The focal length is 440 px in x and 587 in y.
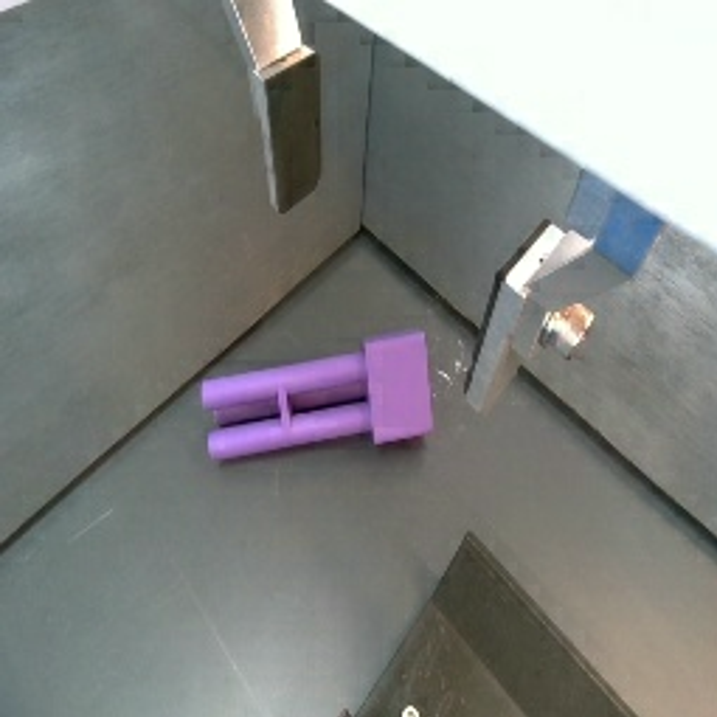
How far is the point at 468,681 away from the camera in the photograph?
243 mm

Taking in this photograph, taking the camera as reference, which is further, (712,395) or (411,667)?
(712,395)

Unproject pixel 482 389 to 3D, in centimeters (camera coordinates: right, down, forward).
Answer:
(3.8, 0.7, 13.5)

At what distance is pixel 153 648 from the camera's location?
0.835 ft

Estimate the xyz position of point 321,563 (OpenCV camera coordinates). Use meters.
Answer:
(-0.023, 0.098, 0.278)

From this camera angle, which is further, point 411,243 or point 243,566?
point 411,243

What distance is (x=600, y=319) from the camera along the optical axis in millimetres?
312

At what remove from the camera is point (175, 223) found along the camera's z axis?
321 millimetres

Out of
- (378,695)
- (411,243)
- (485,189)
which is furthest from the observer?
(411,243)

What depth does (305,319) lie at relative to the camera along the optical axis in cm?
36.9

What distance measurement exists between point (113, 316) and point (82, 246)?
3.9 cm

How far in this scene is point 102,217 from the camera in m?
0.296

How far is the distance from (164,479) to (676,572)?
339 millimetres

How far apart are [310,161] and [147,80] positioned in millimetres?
216

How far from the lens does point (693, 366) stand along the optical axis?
286 mm

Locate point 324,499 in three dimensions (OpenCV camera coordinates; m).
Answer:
(-0.023, 0.071, 0.298)

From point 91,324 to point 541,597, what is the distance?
32.2cm

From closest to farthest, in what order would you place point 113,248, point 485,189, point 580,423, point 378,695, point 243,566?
point 378,695 < point 243,566 < point 113,248 < point 580,423 < point 485,189

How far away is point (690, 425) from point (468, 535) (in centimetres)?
16.3

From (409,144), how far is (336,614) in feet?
0.951

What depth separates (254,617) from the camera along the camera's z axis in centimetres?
26.3

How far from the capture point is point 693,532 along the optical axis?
289mm

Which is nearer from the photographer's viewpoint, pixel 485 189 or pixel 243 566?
pixel 243 566
